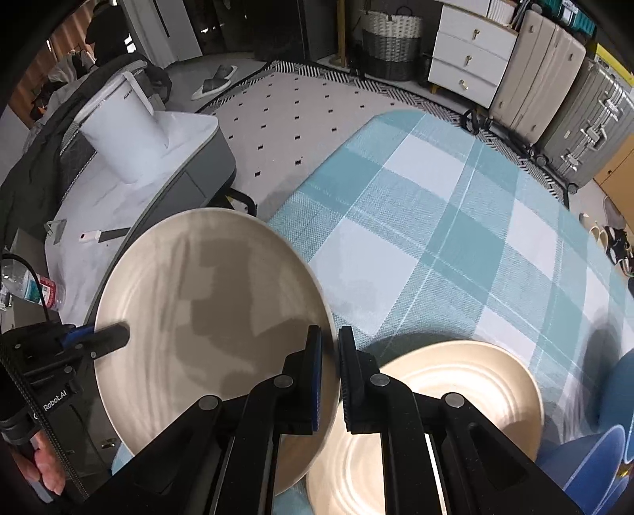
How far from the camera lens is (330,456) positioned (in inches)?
5.35

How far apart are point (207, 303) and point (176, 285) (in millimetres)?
30

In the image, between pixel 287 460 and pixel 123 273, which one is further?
pixel 123 273

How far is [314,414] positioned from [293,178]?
0.81 m

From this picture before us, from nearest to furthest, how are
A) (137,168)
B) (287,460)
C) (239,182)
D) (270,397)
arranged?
(270,397), (287,460), (137,168), (239,182)

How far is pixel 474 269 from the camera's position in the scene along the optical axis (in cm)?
19.0

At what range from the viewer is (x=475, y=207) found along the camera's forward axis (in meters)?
0.21

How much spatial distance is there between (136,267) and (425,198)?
0.26m

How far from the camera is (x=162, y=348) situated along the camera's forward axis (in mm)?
142

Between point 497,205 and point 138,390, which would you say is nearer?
point 138,390

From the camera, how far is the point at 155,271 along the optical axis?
152 millimetres

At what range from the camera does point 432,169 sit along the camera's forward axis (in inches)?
8.94

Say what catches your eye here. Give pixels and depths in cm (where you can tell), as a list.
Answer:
- basket (390, 40)
- plastic bottle (32, 288)
- teal checked cloth (428, 206): 21.2 cm

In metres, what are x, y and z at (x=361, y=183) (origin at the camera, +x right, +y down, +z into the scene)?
(0.033, -0.088, 0.223)

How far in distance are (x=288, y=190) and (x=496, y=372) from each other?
755mm

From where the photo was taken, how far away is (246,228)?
0.15m

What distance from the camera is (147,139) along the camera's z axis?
33.5cm

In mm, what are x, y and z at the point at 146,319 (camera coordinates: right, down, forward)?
(-139, 34, 146)
